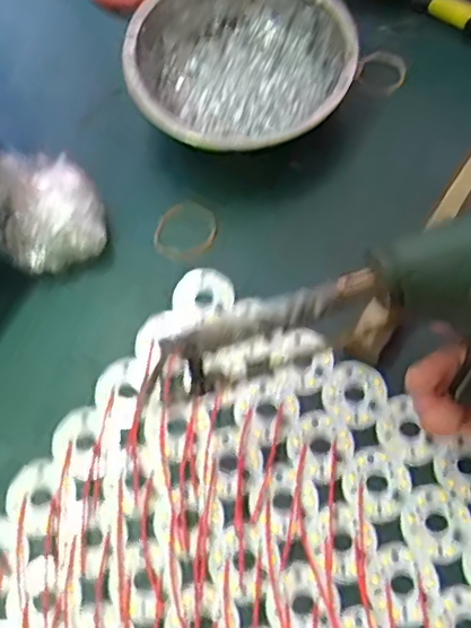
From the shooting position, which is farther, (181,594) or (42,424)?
(42,424)

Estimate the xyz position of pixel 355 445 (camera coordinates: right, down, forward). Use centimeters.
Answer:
(5.7, 6.2, 32.0)

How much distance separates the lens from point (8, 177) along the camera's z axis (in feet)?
1.208

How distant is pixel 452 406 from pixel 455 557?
0.232ft

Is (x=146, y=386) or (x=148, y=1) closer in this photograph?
(x=146, y=386)

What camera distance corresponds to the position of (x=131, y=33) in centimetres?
38.3

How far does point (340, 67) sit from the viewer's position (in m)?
0.371

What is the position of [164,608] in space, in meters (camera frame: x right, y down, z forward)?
(-0.030, 0.125, 0.296)

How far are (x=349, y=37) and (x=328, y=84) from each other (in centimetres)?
2.7

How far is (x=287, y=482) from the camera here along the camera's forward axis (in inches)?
12.43

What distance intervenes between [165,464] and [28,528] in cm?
6.6

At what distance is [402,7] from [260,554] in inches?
13.48

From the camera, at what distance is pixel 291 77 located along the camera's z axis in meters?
0.408

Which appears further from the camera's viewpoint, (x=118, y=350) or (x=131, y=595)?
(x=118, y=350)

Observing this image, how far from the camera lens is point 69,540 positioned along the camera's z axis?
31.0 cm

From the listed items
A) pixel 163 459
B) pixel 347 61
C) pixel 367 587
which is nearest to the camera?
pixel 367 587

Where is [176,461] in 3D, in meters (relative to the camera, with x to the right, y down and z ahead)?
(-0.027, 0.069, 0.322)

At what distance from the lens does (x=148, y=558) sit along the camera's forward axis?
12.00 inches

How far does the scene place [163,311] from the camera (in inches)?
13.98

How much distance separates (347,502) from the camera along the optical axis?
1.020ft

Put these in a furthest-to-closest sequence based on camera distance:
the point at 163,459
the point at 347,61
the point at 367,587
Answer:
the point at 347,61 > the point at 163,459 > the point at 367,587

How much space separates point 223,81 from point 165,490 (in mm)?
237
